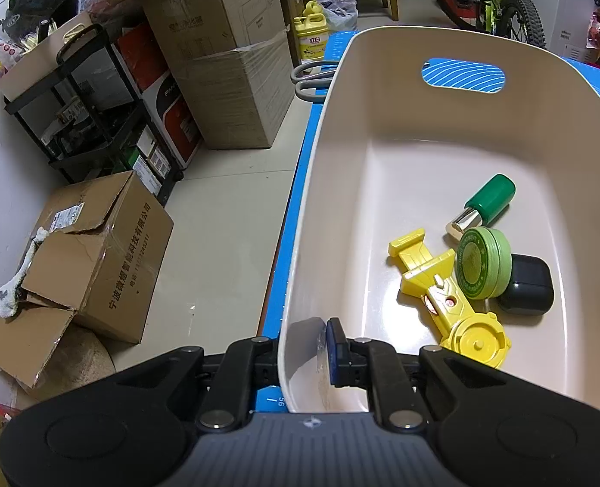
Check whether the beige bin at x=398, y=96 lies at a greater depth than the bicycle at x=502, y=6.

No

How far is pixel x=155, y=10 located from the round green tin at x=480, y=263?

My estimate is 91.0cm.

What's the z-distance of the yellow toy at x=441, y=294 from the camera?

Maybe 19.2cm.

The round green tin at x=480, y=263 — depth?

17.6cm or so.

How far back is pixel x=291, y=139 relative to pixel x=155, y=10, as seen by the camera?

It's 40.0cm deeper.

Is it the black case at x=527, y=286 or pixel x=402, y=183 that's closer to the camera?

Looks like the black case at x=527, y=286.

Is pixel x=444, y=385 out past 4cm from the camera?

Yes

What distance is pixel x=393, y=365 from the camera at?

Pixel x=393, y=365 sits about 8.5cm away.

